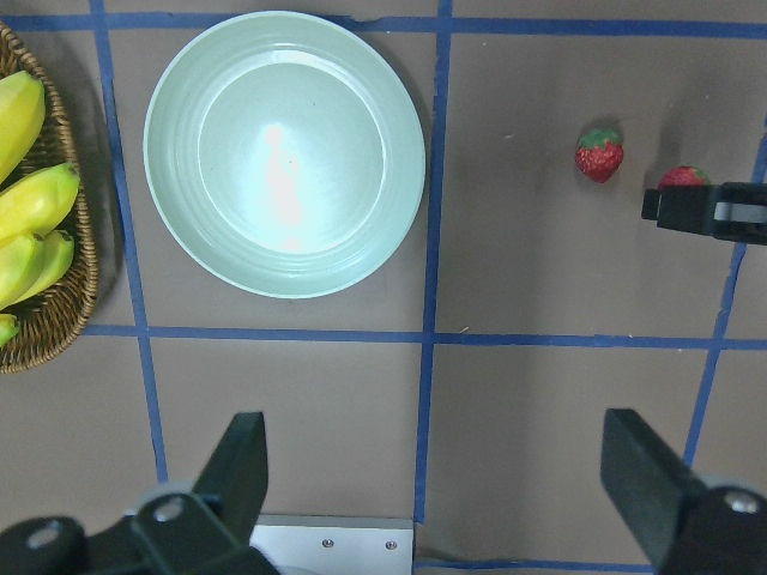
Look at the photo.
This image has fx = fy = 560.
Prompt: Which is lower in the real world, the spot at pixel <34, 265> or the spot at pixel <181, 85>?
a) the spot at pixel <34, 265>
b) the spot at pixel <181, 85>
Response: b

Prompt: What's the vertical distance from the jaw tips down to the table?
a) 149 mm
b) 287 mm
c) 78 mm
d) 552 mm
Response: b

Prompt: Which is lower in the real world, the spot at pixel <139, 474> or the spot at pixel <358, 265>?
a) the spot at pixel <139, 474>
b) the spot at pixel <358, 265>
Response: a

